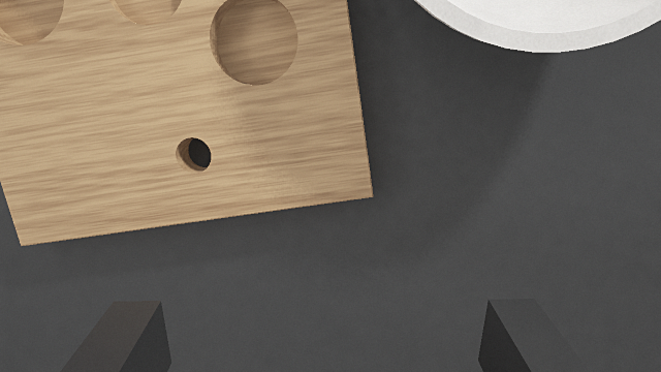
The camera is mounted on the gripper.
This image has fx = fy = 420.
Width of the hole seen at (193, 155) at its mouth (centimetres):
1.3 centimetres
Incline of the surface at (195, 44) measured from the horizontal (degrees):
0 degrees
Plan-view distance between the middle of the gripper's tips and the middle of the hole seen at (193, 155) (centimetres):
6.1 centimetres
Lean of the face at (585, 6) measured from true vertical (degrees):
28 degrees
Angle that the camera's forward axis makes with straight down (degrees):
12 degrees
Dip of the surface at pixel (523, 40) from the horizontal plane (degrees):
0 degrees
